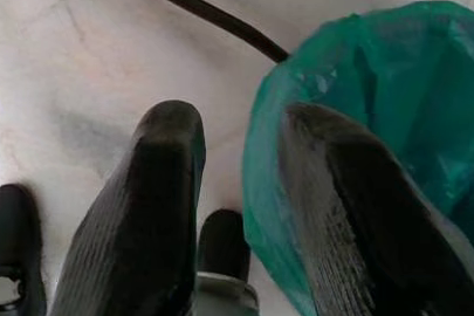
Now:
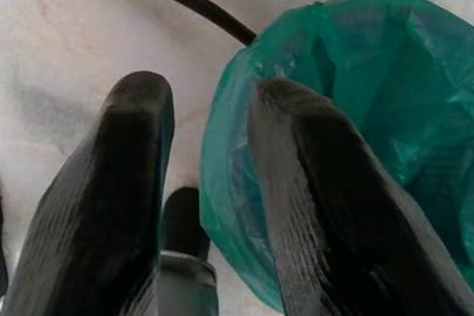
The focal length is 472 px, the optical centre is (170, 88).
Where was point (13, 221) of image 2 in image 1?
[52, 245]
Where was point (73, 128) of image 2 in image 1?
[111, 151]
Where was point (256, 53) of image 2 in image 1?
[295, 66]
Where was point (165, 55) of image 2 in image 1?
[201, 78]
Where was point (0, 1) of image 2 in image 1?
[40, 29]
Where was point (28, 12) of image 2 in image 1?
[67, 39]
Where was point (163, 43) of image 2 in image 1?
[198, 66]
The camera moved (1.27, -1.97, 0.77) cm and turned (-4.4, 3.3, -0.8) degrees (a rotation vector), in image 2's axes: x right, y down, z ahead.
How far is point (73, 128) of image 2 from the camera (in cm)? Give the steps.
Match in image 1: (111, 151)
Lens distortion: small
With the camera's turn undone = (111, 151) rotated by (4.4, -3.3, 0.8) degrees = (83, 114)
Parallax in y = 114 - 128 = -14 px
Pixels from centre = 114 - 88 = 26 px
Depth = (focal length * move down - pixels from centre * move ahead) / parallax = (472 * (-1.97) - 26 * 0.77) / (-14) = (-929.84 - 20.02) / (-14) = -949.86 / (-14) = 67.8 cm
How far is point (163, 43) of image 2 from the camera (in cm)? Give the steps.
Match in image 1: (198, 66)
Lens distortion: small
With the camera's turn undone = (198, 66) rotated by (4.4, -3.3, 0.8) degrees = (171, 30)
Parallax in y = 30 - 43 = -13 px
Pixels from centre = 30 - 88 = -58 px
Depth = (focal length * move down - pixels from centre * move ahead) / parallax = (472 * (-1.97) - (-58) * 0.77) / (-13) = (-929.84 - (-44.66)) / (-13) = -885.18 / (-13) = 68.1 cm
